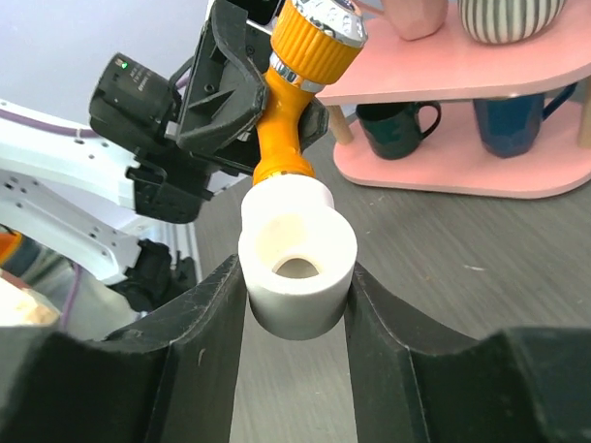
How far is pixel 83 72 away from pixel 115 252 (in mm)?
331

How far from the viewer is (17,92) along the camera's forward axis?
0.617 m

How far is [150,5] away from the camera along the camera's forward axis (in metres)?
0.602

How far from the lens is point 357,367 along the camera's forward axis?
0.382 ft

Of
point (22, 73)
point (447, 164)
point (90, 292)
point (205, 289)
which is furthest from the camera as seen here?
point (90, 292)

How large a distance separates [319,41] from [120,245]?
447mm

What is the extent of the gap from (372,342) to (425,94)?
0.390 m

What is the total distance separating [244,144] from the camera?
0.246m

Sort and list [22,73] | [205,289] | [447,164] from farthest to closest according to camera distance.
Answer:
[22,73]
[447,164]
[205,289]

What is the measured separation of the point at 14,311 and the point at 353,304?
2.662 ft

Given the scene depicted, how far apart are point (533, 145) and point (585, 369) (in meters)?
0.568

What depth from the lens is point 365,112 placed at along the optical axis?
0.559 meters

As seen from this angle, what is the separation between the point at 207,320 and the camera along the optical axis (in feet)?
0.301

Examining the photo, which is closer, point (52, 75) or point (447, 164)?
point (447, 164)

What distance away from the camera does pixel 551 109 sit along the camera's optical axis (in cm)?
47.0

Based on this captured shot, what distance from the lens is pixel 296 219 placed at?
12.1cm

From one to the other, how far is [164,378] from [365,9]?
526 mm

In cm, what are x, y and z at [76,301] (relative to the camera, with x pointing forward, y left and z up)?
(78.6, 45.4, -16.7)

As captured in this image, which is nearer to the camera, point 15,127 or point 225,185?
point 15,127

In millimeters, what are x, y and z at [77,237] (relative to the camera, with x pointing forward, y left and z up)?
(472, 270, -21)

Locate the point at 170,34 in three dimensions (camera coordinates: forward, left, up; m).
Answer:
(0.638, 0.212, 0.315)

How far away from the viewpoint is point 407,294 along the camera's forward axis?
0.485 m

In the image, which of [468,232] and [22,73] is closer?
[468,232]
